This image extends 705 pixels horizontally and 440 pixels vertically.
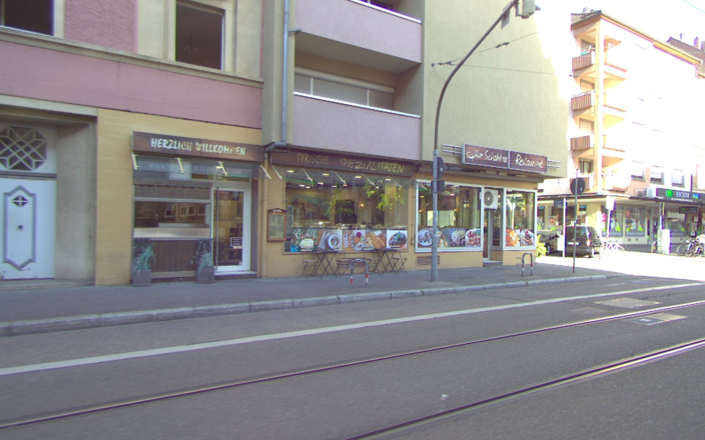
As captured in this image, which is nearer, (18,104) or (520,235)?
(18,104)

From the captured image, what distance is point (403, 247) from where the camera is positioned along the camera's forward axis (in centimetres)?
1351

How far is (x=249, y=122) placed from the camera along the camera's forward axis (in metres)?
10.8

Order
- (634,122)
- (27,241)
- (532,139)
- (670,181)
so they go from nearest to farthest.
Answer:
1. (27,241)
2. (532,139)
3. (634,122)
4. (670,181)

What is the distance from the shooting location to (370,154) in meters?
12.6

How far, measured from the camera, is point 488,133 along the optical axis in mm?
14474

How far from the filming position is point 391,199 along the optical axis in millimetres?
14247

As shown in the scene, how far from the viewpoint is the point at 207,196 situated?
33.8 feet

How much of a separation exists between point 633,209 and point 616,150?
5470 millimetres

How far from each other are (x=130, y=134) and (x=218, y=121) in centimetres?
206

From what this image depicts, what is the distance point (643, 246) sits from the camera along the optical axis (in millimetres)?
28588

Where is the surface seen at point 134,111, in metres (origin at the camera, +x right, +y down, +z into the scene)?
(-4.89, -2.34, 9.41)

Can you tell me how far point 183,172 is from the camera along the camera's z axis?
10029 millimetres

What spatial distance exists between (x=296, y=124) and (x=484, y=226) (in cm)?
882

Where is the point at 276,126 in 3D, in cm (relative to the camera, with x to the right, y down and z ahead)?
(-186, -220, 1042)

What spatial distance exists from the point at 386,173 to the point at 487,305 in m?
5.89

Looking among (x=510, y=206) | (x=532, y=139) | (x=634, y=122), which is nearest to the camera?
(x=532, y=139)

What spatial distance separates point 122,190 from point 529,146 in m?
13.3

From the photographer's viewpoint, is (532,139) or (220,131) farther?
(532,139)

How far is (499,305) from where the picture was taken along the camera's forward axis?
8.02m

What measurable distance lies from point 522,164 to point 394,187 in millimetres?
4836

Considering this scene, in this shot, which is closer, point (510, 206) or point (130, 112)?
point (130, 112)

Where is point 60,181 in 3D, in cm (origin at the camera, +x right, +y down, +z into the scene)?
(-639, -80, 914)
